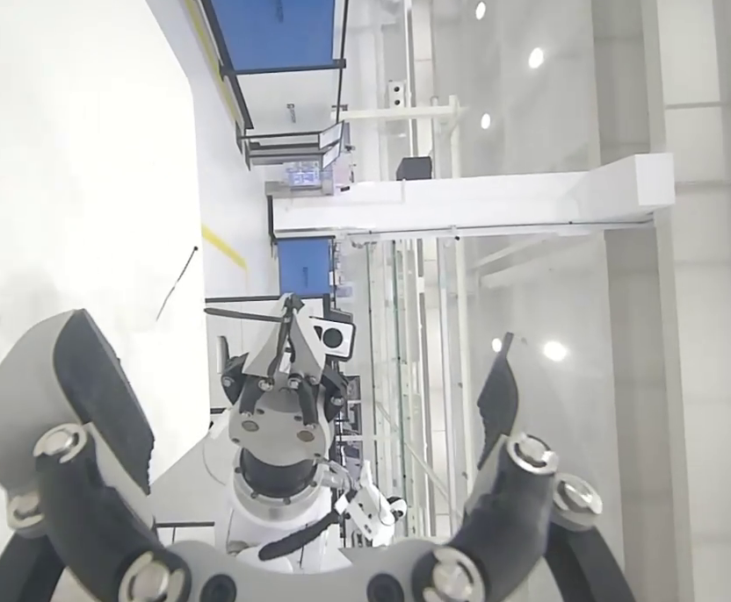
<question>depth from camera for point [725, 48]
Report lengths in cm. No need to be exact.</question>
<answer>284</answer>
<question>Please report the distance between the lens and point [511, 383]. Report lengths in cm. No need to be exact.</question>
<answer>11</answer>
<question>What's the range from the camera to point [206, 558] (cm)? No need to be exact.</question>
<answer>6</answer>
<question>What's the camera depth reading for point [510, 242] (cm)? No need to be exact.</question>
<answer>406</answer>
